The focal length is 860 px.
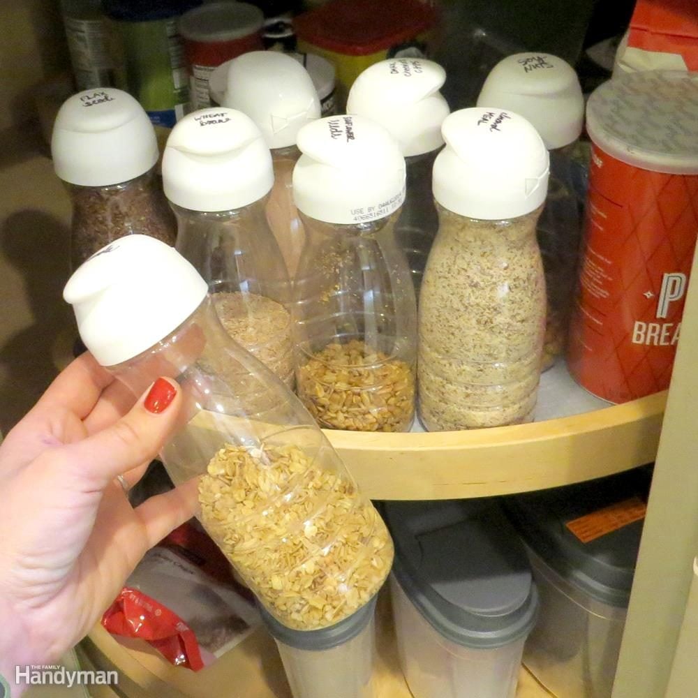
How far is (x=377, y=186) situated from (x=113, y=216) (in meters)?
0.22

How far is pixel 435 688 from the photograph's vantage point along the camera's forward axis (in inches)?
31.9

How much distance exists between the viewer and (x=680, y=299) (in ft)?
1.80

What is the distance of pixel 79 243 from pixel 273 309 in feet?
0.51

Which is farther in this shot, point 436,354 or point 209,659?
point 209,659

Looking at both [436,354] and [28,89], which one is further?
[28,89]

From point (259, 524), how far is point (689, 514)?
0.84 ft

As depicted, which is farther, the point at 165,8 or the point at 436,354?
the point at 165,8

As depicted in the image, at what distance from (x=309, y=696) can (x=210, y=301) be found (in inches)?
16.4

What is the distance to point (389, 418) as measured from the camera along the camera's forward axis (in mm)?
599

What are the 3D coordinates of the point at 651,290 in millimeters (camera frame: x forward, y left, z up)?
(548, -194, 37)

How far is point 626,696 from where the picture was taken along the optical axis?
0.62 meters

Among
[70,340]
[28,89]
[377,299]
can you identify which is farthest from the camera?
[28,89]

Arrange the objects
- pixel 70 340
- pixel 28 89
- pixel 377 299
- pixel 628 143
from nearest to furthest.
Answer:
pixel 628 143
pixel 377 299
pixel 70 340
pixel 28 89

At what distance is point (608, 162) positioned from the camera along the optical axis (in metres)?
0.53

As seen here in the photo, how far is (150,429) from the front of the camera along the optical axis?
49 cm

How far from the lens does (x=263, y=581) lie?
21.9 inches

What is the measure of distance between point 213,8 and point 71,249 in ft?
0.90

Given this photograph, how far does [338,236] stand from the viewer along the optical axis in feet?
1.95

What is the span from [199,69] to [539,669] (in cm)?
65

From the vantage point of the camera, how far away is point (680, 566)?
0.50 metres

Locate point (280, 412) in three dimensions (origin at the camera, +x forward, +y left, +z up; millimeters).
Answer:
(582, 46, -43)

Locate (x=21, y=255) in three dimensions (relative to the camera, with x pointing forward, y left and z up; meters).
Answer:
(0.88, 0.34, 0.10)
